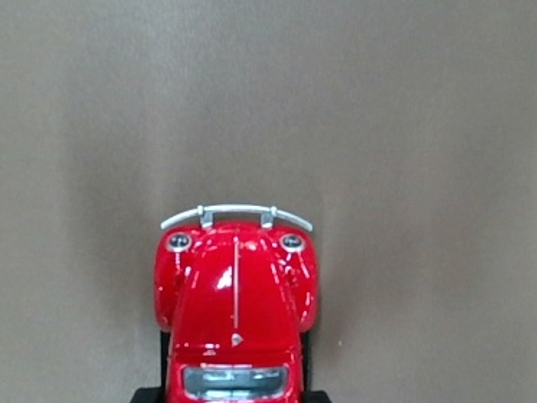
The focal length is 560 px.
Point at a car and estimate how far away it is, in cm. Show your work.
Location: (235, 278)
Opposite edges: (163, 374), (307, 374)
Apparent size = 307 - 163 = 144 px
True size ≈ 3.6 cm
Depth = focal length × true size / apparent size = 560 × 3.6 / 144 = 14.0 cm
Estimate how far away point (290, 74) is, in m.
0.163
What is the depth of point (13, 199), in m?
0.164
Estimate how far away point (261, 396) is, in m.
0.134
